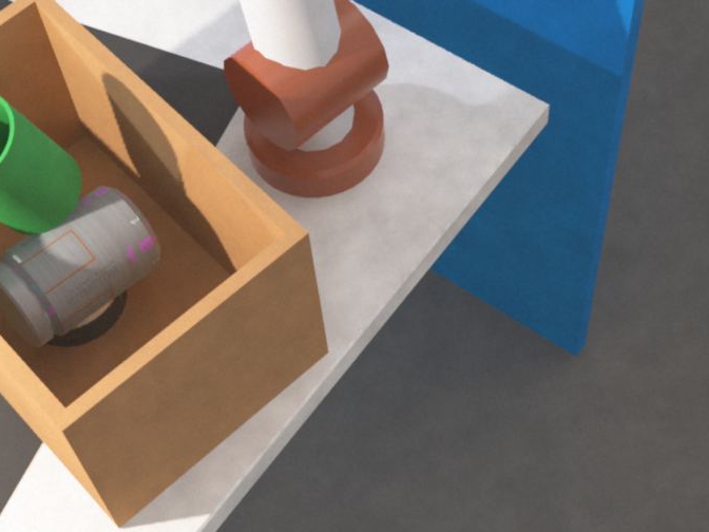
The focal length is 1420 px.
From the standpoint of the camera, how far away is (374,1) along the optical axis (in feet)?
4.694

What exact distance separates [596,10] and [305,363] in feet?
1.376

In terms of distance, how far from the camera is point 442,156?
3.757 ft

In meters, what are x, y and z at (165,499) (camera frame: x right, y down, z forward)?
(-0.135, 0.167, 1.010)

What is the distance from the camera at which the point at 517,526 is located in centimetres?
164.0

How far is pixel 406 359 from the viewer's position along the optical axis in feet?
5.765

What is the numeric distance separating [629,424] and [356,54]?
2.634ft

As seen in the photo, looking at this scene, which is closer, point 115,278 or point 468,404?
point 115,278

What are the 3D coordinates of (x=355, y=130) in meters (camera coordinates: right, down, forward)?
(0.000, -0.107, 1.120)

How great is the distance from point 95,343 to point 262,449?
156mm

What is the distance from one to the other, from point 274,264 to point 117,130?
239 mm

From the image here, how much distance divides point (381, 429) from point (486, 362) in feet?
0.512

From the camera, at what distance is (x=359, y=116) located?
1.127 m

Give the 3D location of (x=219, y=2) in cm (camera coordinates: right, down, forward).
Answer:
(-11.8, -23.1, 124.2)

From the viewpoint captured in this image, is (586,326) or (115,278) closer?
(115,278)

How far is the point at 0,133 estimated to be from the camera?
98.8 centimetres

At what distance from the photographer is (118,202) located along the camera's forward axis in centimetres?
100.9

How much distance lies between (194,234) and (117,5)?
0.265 meters

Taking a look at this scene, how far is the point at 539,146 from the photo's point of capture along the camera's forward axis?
4.722 ft

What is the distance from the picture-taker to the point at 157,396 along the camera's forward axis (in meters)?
0.912
